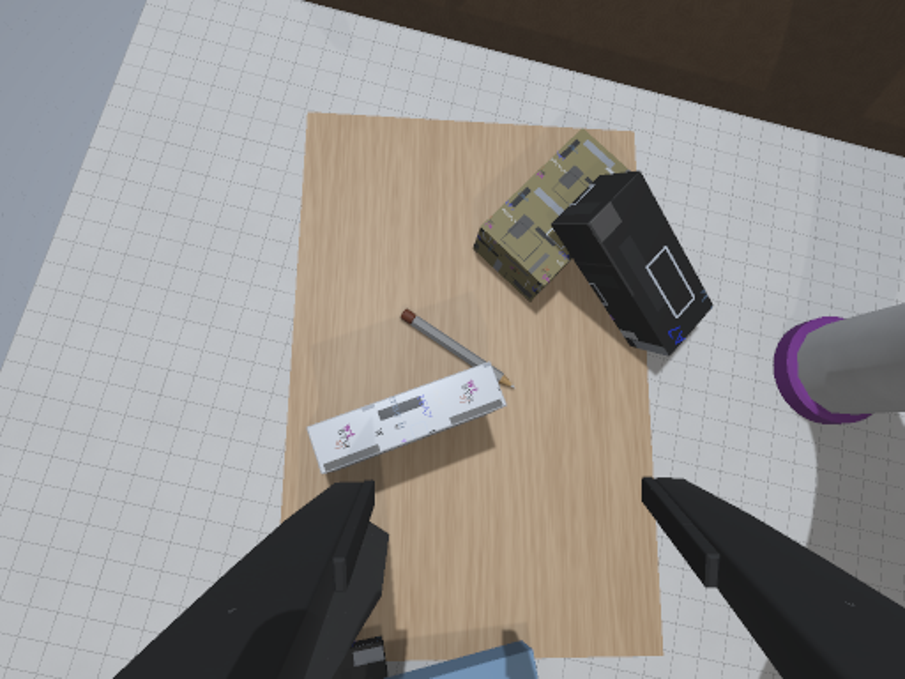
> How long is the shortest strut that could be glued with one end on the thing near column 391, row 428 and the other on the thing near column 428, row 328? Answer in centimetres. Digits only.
0.7
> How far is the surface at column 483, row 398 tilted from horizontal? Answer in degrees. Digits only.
0
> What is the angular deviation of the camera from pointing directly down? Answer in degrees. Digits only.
12
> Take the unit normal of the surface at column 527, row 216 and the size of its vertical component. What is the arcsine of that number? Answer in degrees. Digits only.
90
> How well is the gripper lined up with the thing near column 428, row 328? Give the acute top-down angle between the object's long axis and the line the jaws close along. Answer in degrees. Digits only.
34
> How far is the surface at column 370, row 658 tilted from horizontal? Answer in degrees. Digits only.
0
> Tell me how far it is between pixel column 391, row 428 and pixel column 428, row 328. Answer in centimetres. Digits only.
12.1
